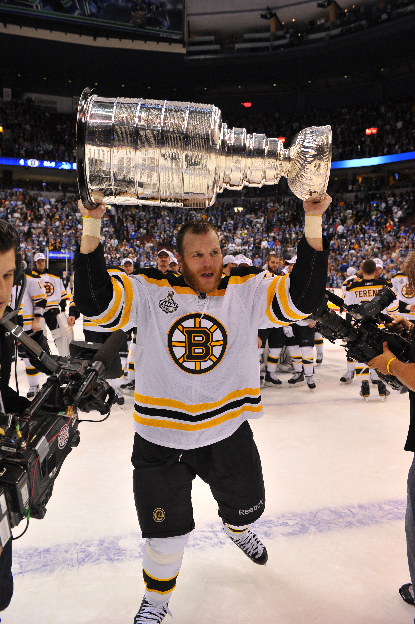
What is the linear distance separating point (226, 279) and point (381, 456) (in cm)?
270

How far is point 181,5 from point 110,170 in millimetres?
26048

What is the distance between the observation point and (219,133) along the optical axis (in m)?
1.43

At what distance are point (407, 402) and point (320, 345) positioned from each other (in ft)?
6.91

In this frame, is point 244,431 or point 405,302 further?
point 405,302

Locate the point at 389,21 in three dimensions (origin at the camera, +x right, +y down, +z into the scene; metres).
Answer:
(8.55, -13.67, 19.55)

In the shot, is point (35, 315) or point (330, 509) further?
point (35, 315)

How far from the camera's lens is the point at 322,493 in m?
3.16

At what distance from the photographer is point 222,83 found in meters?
27.0

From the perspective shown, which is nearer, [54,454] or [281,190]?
[54,454]

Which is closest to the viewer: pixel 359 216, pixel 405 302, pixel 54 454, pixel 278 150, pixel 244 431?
pixel 54 454

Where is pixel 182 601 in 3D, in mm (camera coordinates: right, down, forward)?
(-125, 1469, 2109)

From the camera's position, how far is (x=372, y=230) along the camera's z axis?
21141mm

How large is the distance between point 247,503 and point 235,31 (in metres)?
29.8

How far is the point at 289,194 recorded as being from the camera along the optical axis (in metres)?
26.1

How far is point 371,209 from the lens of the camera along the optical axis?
2281 centimetres

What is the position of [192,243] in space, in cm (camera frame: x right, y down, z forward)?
(-7, -32, 194)

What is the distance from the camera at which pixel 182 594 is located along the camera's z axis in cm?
216

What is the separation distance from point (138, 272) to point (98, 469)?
221 cm

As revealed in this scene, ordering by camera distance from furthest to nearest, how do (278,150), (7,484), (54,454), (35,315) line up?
(35,315) → (278,150) → (54,454) → (7,484)

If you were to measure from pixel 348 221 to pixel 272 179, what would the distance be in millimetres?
22458

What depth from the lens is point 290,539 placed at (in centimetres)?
262

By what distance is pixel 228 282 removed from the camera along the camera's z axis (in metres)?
2.04
